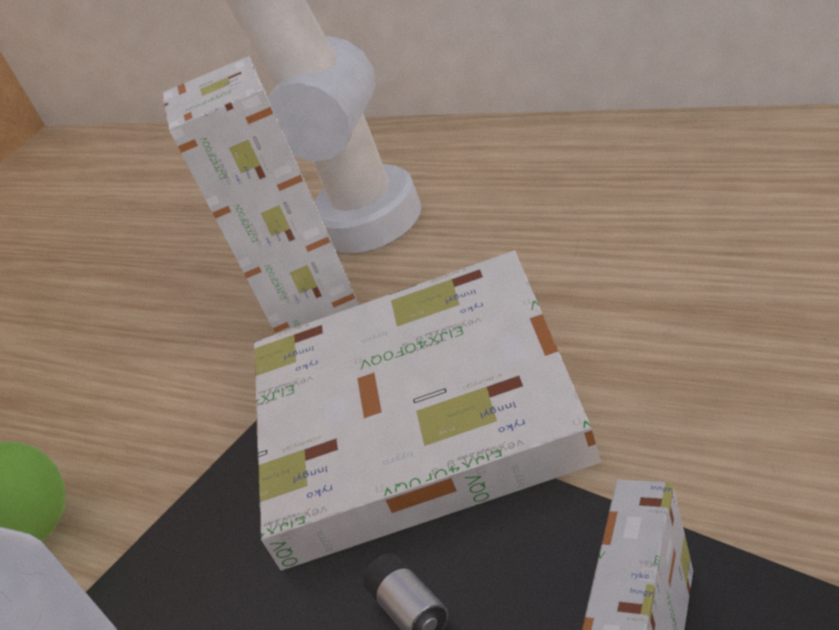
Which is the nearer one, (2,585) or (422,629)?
(2,585)

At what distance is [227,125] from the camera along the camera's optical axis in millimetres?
695

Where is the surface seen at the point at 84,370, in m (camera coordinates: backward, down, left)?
(-0.873, 0.048, 0.291)

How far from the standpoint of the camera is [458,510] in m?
0.621

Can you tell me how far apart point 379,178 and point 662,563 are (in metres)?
0.484

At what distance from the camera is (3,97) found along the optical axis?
1.298 meters

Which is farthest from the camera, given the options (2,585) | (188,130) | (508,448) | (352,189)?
(352,189)

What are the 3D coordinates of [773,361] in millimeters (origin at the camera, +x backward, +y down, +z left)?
(-639, 30, -225)

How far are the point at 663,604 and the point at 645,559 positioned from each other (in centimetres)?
2.6

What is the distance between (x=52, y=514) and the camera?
69.8 centimetres

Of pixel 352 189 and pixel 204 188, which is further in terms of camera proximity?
pixel 352 189

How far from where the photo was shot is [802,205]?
0.748 m

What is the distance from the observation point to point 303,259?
0.769 m

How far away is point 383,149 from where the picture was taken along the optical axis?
1.014m

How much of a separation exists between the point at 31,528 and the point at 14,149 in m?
0.777

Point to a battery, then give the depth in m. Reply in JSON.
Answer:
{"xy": [404, 595], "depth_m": 0.554}

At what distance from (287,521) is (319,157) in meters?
0.333

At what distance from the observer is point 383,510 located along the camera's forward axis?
0.611 metres
